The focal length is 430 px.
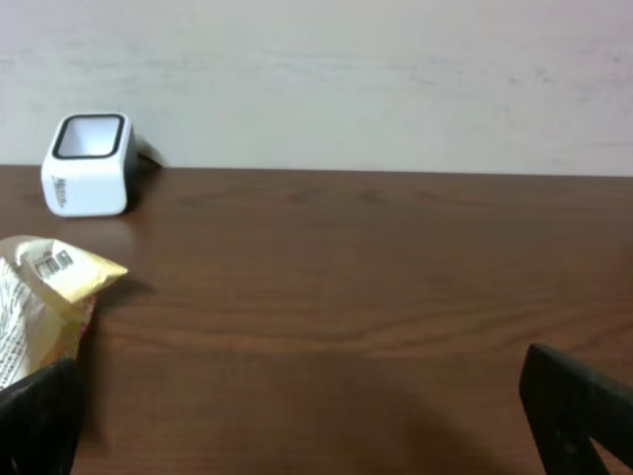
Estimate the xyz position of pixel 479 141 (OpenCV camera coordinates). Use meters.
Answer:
(0.215, -0.127, 0.578)

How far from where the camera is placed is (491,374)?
0.304 m

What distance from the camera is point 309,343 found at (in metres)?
0.321

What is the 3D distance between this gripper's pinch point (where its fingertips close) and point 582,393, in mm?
55

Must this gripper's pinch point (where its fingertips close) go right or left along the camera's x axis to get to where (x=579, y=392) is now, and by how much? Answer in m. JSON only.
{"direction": "right", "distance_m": 0.052}

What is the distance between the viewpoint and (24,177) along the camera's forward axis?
0.552 meters

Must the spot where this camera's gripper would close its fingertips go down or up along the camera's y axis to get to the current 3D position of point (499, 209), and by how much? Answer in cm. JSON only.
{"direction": "up", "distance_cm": 6.8}

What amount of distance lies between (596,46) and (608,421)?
590 mm

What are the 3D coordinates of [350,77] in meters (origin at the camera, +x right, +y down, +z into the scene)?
(0.041, -0.199, 0.534)

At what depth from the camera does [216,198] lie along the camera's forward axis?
0.516m

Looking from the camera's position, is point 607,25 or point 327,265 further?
point 607,25

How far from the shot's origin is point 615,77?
0.538m

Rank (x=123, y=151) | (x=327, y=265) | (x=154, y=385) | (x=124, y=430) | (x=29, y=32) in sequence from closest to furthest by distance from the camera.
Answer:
(x=124, y=430) < (x=154, y=385) < (x=327, y=265) < (x=123, y=151) < (x=29, y=32)

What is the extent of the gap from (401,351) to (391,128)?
1.113ft

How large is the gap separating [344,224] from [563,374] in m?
0.392

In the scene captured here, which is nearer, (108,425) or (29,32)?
(108,425)

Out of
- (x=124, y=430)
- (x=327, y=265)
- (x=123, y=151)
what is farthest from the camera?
(x=123, y=151)

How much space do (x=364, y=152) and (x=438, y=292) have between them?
26.5 cm

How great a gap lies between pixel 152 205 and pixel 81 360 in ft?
0.777

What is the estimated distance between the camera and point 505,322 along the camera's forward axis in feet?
1.146

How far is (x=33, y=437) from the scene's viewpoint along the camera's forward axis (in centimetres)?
7.3

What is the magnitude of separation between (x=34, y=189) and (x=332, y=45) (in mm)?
414

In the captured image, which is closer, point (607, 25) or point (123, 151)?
point (123, 151)

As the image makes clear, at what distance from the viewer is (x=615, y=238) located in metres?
0.466

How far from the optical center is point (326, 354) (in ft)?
1.026

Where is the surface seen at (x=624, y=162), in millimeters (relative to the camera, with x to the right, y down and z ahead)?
(415, -101, 594)

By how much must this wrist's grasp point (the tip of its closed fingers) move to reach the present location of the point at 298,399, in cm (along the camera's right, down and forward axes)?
(-0.7, 7.1, 18.5)
